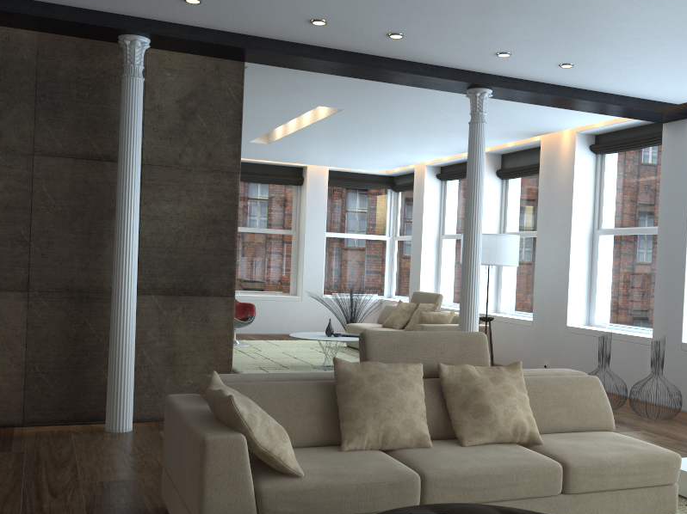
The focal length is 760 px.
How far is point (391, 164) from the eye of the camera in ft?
42.1

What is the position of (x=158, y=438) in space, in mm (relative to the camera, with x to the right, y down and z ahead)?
(-1316, 1299, 5453)

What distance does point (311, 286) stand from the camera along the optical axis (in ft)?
44.7

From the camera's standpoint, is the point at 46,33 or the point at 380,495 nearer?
the point at 380,495

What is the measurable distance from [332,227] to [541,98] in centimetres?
753

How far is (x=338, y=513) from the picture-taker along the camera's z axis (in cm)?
327

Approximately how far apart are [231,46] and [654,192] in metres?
5.07

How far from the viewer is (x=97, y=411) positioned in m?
5.84

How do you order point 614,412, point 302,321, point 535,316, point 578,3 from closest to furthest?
point 578,3 → point 614,412 → point 535,316 → point 302,321

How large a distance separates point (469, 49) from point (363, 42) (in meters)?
0.82

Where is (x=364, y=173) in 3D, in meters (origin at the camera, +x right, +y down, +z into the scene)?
(0.39, -1.56, 14.21)

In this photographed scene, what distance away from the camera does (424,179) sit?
12.7 metres

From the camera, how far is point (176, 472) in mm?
3551

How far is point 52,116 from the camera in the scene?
18.7 ft

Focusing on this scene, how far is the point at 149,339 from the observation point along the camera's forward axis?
5.98 metres

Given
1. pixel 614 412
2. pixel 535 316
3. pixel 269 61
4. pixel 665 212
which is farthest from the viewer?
pixel 535 316

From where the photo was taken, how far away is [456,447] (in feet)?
12.7

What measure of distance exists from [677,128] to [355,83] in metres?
3.29

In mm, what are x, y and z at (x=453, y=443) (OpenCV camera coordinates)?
(571, 974, 3935)

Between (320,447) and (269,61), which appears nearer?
(320,447)

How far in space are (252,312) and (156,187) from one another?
5.82 meters

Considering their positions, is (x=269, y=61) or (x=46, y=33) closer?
(x=46, y=33)

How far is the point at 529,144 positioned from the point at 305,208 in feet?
15.5
